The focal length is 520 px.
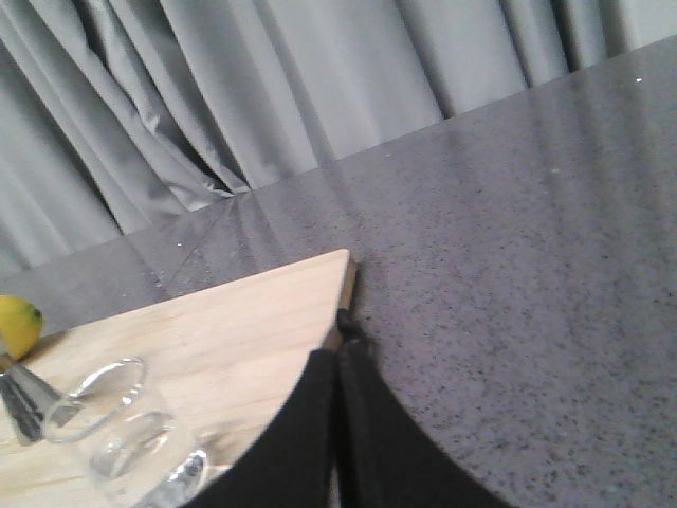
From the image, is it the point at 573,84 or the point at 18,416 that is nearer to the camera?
the point at 18,416

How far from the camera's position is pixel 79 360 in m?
0.418

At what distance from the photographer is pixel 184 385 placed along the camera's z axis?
1.054 ft

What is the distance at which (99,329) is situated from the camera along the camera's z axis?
456mm

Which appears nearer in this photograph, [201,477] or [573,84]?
[201,477]

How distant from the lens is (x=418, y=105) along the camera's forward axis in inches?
26.84

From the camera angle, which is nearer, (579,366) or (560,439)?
(560,439)

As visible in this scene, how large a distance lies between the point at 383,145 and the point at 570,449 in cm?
53.1

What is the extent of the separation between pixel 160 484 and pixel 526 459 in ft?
0.538

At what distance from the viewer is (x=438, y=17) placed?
645 mm

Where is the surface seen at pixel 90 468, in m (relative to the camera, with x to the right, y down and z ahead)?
(-0.108, 0.096, 0.223)

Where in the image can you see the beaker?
(122, 434)

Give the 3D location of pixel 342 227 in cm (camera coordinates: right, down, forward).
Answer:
(0.0, -1.6, 49.7)

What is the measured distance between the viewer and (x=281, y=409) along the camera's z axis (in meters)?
0.086

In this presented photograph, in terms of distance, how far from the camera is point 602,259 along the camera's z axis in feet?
0.981

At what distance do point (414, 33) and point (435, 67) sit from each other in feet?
0.164

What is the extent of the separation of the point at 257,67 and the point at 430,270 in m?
0.462

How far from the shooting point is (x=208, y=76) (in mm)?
680
